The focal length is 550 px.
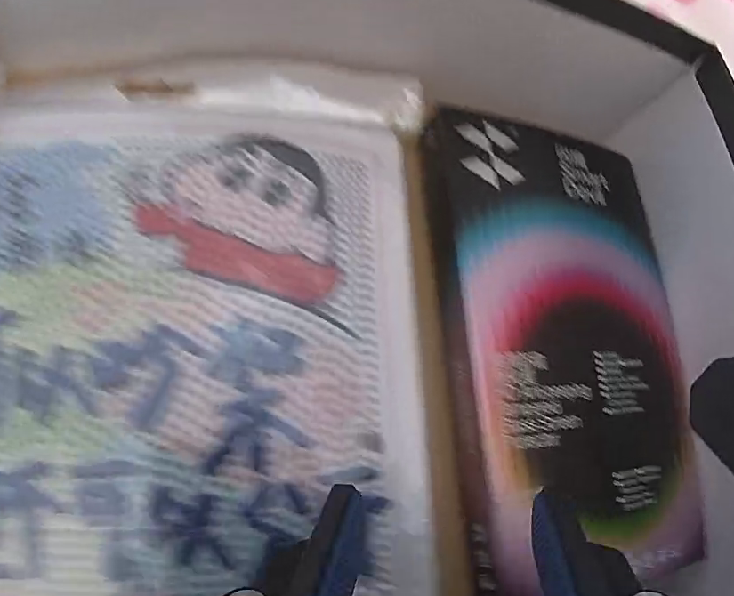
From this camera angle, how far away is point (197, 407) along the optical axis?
0.13 m

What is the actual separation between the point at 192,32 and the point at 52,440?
126mm

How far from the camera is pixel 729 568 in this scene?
0.461 ft

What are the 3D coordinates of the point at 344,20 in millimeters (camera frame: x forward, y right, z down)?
(160, -10, -90)

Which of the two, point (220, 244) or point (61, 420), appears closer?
point (61, 420)

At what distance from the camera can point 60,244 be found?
13.0 centimetres

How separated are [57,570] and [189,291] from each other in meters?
0.08

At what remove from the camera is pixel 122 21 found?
14.4 centimetres

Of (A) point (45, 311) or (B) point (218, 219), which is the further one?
(B) point (218, 219)

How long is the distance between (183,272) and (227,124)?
50 mm

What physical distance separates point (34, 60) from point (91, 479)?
134mm

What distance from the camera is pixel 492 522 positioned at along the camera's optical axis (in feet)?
0.44

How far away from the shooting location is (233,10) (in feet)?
0.49

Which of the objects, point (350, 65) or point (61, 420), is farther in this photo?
point (350, 65)

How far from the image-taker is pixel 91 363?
12.3cm

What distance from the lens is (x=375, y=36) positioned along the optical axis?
0.17 m

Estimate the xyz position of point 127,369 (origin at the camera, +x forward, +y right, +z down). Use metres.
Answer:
(0.126, -0.060, 0.016)

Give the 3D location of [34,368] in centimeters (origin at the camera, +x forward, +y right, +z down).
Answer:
(11.8, -8.4, 1.5)

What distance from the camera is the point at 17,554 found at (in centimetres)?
10.5

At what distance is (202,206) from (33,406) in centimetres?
6.9

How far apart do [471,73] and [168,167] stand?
0.11 m
